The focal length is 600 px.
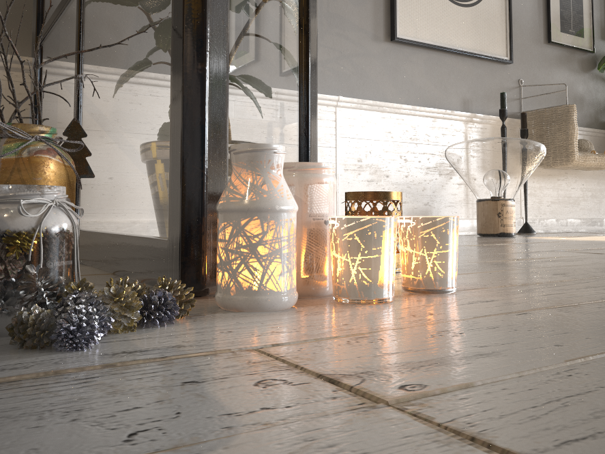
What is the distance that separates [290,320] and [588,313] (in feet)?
1.00

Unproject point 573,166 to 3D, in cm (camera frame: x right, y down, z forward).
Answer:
(139, -31, 308)

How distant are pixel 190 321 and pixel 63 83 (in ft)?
3.73

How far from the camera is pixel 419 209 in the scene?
9.16ft

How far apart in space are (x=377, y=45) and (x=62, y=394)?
2.51 meters

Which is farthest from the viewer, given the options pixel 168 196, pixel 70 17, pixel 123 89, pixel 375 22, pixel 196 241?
pixel 375 22

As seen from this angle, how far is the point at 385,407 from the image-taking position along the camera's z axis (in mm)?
328

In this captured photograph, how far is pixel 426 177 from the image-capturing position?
2812 mm

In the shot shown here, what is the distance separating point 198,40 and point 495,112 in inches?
103

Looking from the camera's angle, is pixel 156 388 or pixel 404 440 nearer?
pixel 404 440

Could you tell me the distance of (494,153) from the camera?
2486 millimetres

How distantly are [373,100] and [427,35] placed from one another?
1.50 feet

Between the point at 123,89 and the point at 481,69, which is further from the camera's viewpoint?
the point at 481,69

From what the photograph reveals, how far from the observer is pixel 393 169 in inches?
106

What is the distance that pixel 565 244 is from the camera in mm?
2048

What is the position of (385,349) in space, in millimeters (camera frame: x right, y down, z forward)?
(63, 92, 467)

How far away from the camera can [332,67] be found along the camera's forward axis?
8.27ft

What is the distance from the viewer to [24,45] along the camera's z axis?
6.19 ft

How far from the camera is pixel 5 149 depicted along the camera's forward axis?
61 centimetres

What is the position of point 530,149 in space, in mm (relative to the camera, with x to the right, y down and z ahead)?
(948, -321, 2490)

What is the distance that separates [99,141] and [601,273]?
95 cm

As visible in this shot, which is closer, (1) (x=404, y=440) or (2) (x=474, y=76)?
(1) (x=404, y=440)

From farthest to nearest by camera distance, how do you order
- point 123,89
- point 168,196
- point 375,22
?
point 375,22, point 123,89, point 168,196
